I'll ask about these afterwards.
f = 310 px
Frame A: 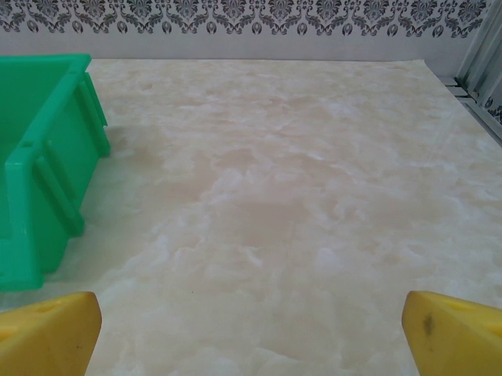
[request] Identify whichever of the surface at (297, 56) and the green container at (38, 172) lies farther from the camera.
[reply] the surface at (297, 56)
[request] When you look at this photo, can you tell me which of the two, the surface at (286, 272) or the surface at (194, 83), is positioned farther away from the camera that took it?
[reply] the surface at (194, 83)
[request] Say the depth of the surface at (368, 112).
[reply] 33.7 centimeters
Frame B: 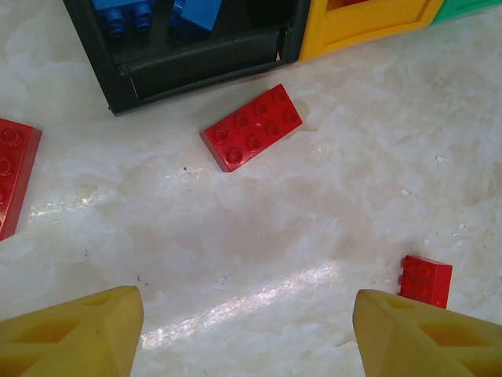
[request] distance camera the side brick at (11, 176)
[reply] 16.2 centimeters
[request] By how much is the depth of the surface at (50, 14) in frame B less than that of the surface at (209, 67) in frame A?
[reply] 23.2 centimeters
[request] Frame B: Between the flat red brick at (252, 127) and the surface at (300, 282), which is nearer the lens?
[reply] the flat red brick at (252, 127)
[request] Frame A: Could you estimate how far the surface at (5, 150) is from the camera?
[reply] 27.8 centimeters
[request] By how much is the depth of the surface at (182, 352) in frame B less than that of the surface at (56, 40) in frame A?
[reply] 20.1 centimeters
